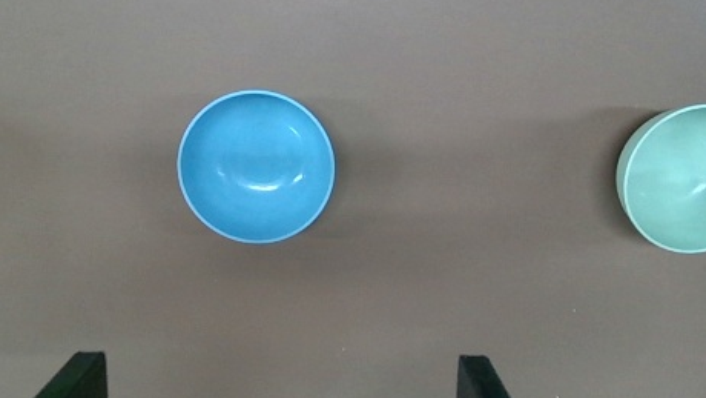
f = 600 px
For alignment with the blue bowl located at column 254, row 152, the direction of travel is left.
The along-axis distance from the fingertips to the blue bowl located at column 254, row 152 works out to 38.6 centimeters.
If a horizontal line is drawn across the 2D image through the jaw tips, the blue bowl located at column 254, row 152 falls above it.
